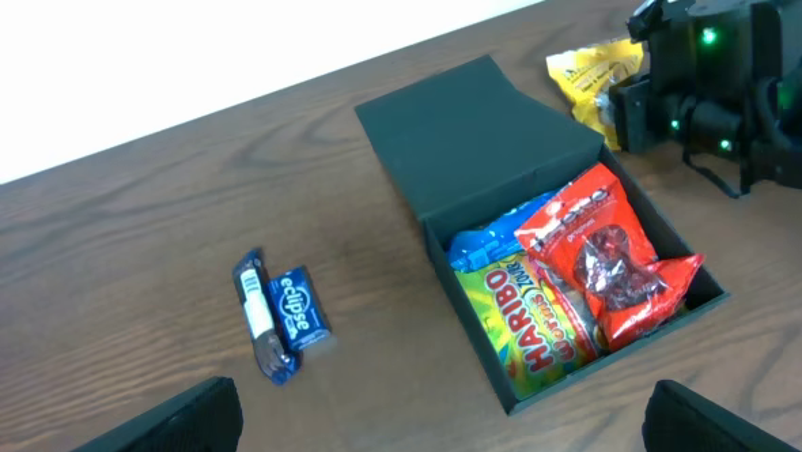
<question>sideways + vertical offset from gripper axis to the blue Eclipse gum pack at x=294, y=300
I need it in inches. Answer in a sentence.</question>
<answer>Shift 5.7 inches left and 6.8 inches down.</answer>
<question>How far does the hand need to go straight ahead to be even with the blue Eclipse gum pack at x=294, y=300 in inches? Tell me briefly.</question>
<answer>The blue Eclipse gum pack at x=294, y=300: 11.9 inches.</answer>
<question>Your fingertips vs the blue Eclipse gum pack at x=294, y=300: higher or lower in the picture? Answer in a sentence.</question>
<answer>The fingertips are lower in the picture.</answer>
